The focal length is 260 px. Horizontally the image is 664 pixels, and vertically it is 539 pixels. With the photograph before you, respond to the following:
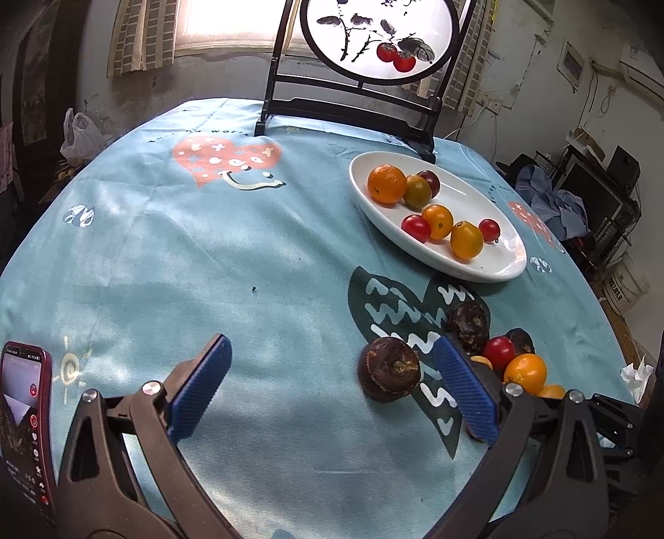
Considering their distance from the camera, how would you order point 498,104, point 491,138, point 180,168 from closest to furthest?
point 180,168 < point 498,104 < point 491,138

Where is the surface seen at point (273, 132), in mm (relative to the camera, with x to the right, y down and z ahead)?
(-103, -230, 402)

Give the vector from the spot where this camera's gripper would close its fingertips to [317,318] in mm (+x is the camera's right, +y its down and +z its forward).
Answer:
(-10, 5, 48)

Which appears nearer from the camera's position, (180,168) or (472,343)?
(472,343)

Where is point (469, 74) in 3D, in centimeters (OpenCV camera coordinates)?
(56.9, -78.0, 71.9)

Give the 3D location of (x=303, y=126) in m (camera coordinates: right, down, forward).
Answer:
(-0.056, -0.272, 0.456)

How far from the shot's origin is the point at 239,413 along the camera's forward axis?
0.389 ft

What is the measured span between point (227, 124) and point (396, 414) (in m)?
0.512

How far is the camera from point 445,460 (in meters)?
0.115

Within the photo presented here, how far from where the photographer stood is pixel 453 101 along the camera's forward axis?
81.6cm

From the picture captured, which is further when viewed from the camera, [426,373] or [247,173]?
[247,173]

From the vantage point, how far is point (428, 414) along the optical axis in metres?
0.140

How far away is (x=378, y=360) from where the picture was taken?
143 millimetres

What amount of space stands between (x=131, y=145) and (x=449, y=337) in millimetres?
444

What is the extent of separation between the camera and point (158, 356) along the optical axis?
0.412 feet

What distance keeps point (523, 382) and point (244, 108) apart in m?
0.672

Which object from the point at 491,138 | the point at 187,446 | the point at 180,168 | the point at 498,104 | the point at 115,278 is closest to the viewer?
the point at 187,446

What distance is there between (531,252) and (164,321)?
0.453m

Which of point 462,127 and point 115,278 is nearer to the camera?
point 115,278

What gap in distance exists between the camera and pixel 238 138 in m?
0.349

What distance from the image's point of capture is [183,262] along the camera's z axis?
177mm

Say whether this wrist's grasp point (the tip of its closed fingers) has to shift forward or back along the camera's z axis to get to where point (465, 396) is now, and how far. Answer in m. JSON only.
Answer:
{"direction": "back", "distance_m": 0.053}

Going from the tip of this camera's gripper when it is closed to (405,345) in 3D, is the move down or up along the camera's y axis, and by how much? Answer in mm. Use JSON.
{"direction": "down", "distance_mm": 19}

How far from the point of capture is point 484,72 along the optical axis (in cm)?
80.5

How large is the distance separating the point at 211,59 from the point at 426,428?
1.259 metres

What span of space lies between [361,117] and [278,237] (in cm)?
37.7

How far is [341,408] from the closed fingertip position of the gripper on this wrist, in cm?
5.3
